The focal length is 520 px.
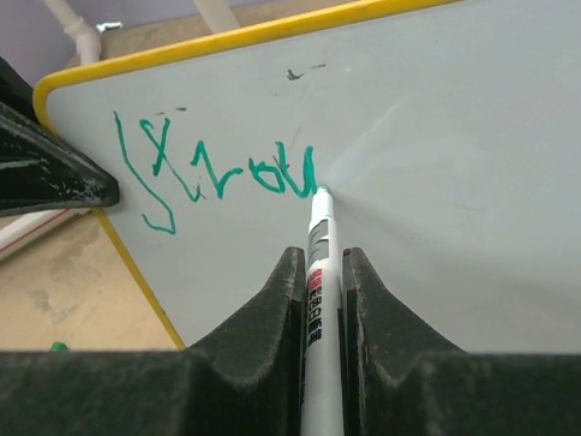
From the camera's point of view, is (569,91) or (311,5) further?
(311,5)

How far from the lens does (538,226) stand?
0.581 feet

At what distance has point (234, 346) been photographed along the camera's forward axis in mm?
95

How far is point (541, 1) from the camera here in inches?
5.39

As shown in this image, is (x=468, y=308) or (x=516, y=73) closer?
(x=516, y=73)

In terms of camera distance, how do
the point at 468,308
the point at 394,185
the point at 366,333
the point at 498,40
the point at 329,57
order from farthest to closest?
the point at 468,308 > the point at 394,185 > the point at 329,57 > the point at 498,40 > the point at 366,333

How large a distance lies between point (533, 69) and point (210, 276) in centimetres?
17.8

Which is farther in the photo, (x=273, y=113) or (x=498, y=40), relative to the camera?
(x=273, y=113)

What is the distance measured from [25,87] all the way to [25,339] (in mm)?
300

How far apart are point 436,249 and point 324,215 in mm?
50

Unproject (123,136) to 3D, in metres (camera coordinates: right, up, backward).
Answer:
(-0.071, 0.035, -0.229)

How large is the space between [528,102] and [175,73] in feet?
0.413

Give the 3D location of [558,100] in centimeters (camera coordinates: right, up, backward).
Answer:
(8.1, 3.5, -15.0)

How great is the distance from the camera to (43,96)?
0.234 meters

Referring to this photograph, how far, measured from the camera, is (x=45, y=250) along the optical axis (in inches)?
21.37

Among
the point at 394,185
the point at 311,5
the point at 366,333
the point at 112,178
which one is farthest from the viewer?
the point at 311,5

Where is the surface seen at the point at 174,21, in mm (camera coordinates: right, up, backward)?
(-167, 286, -763)

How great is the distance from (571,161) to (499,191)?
0.025m

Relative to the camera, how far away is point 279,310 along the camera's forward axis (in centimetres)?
11.2

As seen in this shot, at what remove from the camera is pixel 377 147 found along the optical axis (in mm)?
183

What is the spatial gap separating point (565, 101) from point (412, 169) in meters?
0.055

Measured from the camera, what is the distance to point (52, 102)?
0.766 feet

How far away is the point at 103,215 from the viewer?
0.875 ft
